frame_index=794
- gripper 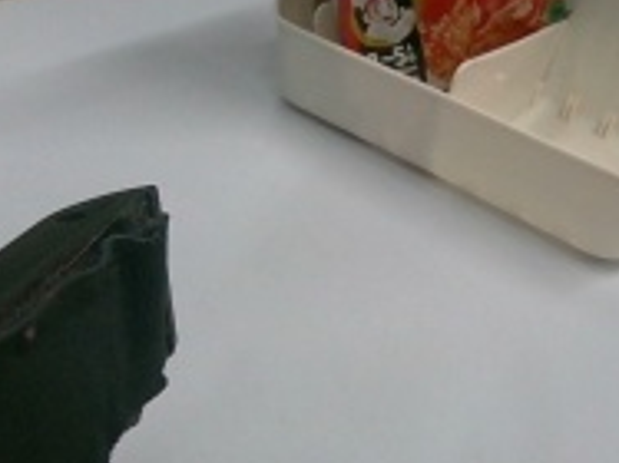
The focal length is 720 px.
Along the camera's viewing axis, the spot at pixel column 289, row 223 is 32.0 cm out.
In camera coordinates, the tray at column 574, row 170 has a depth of 29.1 cm.
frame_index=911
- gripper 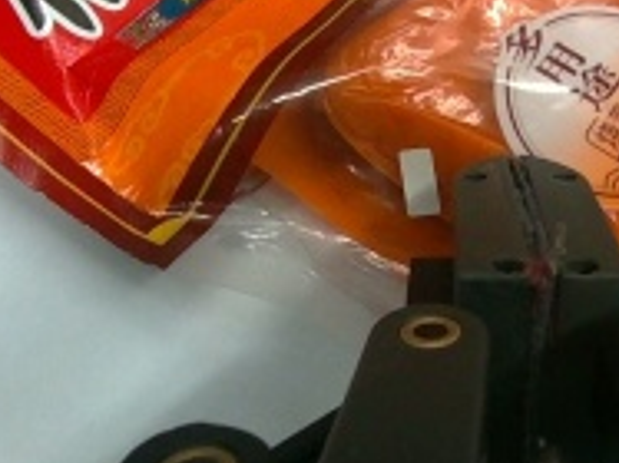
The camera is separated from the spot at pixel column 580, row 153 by 9.9 cm.
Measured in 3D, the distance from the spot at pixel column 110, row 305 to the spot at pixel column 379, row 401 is 6.1 cm.
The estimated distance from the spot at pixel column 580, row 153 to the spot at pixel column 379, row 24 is 3.9 cm.
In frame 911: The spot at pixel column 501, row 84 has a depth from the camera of 10.4 cm.
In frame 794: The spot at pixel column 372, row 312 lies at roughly 28.1 cm from the camera.
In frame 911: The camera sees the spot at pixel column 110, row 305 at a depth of 11.4 cm.
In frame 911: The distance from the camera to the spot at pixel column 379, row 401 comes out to 6.3 cm.
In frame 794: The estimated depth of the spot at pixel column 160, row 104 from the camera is 38.7 cm.
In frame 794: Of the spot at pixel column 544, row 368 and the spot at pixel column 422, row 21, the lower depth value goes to the spot at pixel column 544, row 368.
